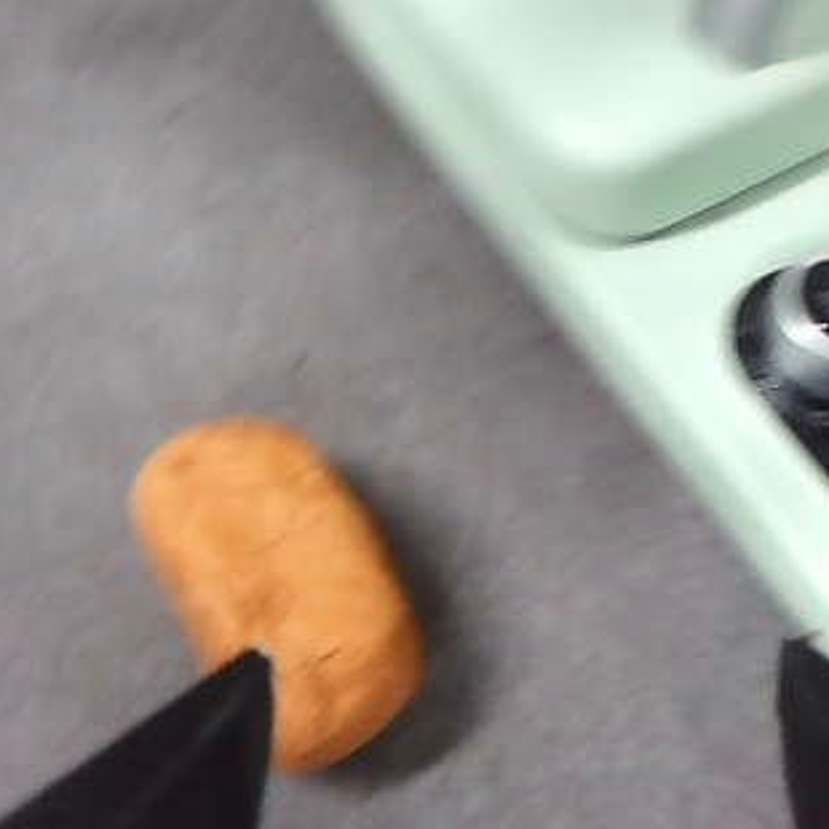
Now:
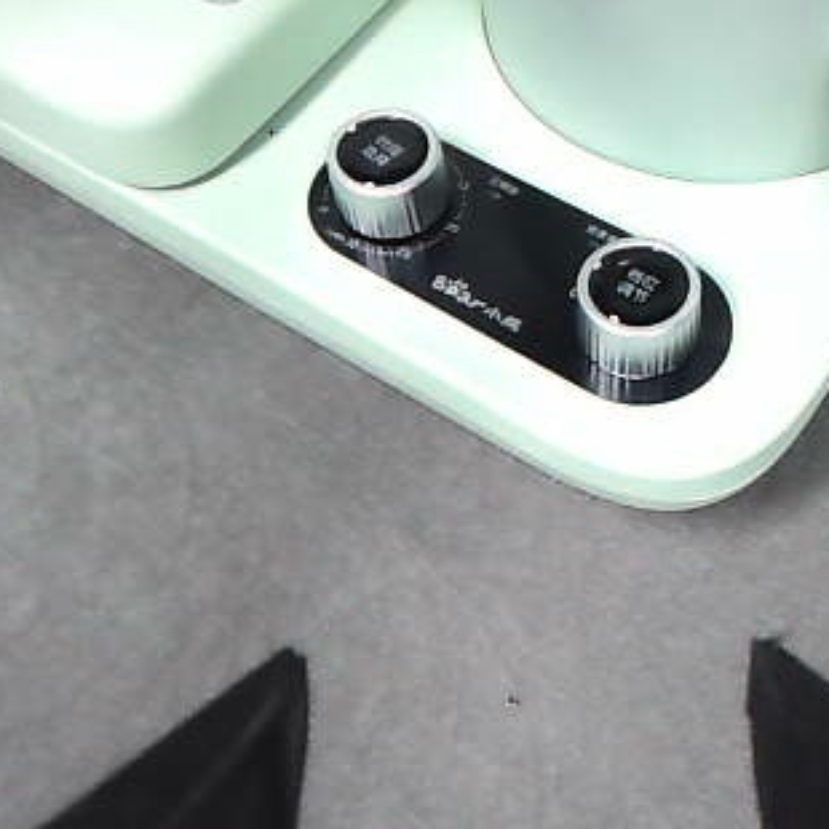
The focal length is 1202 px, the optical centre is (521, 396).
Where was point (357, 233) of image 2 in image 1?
[772, 372]
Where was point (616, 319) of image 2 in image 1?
out of view
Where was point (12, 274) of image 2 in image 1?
[367, 240]
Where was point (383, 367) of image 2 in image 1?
[743, 532]
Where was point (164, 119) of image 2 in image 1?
[623, 167]
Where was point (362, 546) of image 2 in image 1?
[627, 706]
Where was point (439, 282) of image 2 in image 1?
out of view
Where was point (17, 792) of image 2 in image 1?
hidden
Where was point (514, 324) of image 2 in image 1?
out of view
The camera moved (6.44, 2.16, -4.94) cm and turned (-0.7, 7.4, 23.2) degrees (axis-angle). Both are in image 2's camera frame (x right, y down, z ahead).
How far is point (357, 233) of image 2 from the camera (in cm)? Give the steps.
Match in image 1: (772, 372)
Lens distortion: small
Corrected for the turn = (772, 372) rotated by (0.7, -7.4, -23.2) degrees = (586, 294)
Shift in x = 586 - 357 = 229 px
Pixels from centre = 586 - 521 = 65 px
Depth = (focal length * move right - pixels from centre * move ahead) / shift = (1202 * 6.44 - 65 * (-4.94)) / 229 = (7740.88 - (-321.1)) / 229 = 8061.98 / 229 = 35.2 cm
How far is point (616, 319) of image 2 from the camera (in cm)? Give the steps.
Match in image 1: out of view, so can't triangulate
Depth ~ 31.1 cm
